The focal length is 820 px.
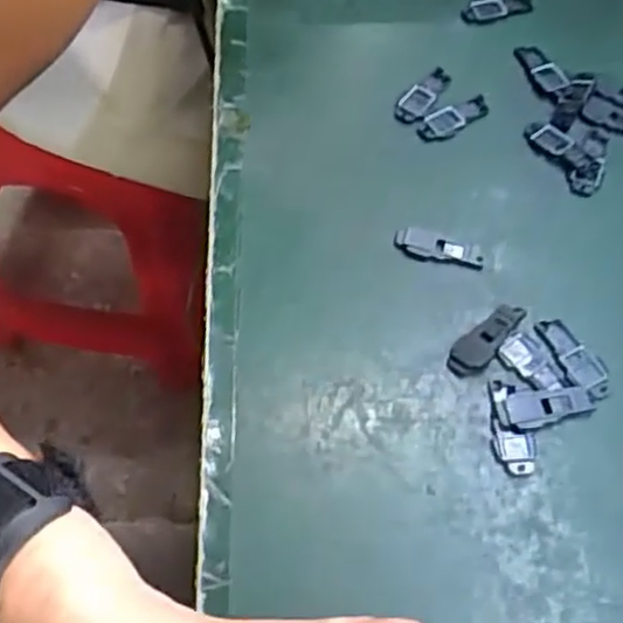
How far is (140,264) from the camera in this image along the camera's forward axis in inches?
35.99

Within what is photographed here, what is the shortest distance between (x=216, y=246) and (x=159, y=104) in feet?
1.051

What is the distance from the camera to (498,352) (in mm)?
354

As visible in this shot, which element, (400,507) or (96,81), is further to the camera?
(96,81)

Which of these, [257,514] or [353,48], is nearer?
[257,514]

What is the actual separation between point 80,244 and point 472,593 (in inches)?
39.63

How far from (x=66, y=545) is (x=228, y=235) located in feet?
0.580

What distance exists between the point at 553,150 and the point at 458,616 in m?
0.229

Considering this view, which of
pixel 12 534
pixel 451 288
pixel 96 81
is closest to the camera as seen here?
pixel 12 534

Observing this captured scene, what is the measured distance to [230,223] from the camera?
382mm

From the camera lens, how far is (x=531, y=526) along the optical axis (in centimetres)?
32.3

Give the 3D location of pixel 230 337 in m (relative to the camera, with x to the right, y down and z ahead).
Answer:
(-0.035, 0.011, 0.354)

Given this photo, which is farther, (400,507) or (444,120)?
(444,120)

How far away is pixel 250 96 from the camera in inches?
16.47

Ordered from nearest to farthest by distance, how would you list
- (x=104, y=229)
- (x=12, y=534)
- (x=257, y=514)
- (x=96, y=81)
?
(x=12, y=534)
(x=257, y=514)
(x=96, y=81)
(x=104, y=229)

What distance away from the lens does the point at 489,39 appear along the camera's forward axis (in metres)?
0.449

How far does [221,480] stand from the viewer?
1.060ft

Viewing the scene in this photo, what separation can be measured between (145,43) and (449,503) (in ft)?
1.523

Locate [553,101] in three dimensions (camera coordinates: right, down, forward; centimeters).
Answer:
(12.4, -10.8, 42.5)

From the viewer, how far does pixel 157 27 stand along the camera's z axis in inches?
25.31

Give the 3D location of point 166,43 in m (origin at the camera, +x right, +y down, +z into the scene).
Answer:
(-0.117, -0.215, 0.648)

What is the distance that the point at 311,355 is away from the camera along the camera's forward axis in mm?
352
